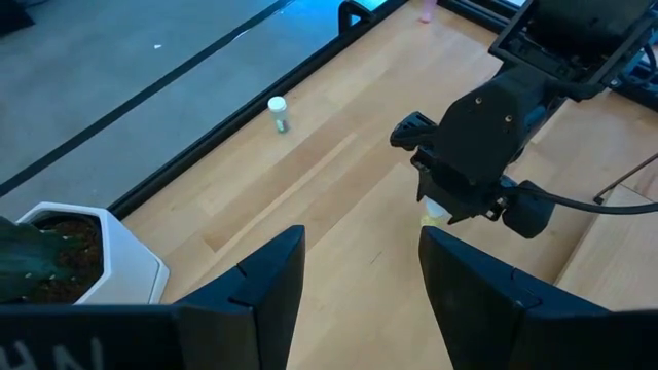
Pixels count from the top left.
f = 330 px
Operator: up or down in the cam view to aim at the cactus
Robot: Go down to aim at the cactus.
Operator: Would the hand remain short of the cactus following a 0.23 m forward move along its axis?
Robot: Nope
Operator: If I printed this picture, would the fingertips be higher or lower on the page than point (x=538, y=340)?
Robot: The fingertips are higher in the picture.
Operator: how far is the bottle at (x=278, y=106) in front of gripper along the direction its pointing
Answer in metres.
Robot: About 0.428 m, forward only.
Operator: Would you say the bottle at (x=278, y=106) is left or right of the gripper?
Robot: Hmm, left.
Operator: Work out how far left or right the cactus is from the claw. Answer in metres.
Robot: 0.284 m to the left, approximately.
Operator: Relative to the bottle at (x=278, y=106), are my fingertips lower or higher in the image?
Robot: The fingertips are lower in the image.
